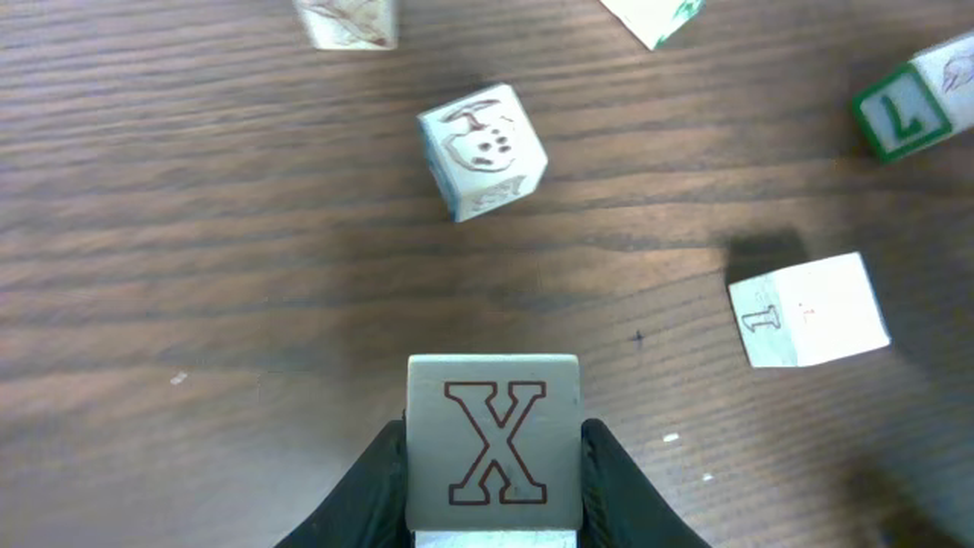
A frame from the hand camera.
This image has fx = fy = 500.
**Question:** Seen from the camera, does the whitish block at (492, 404) have to move closer or farther to get over to the face block at (346, 23)?
**Answer:** farther

**Question:** For the whitish block at (492, 404) to reach the face block at (346, 23), which vertical direction in the image does it need to move?
**Answer:** up

**Question:** gripper left or right of the face block at (346, 23)?
**Answer:** right

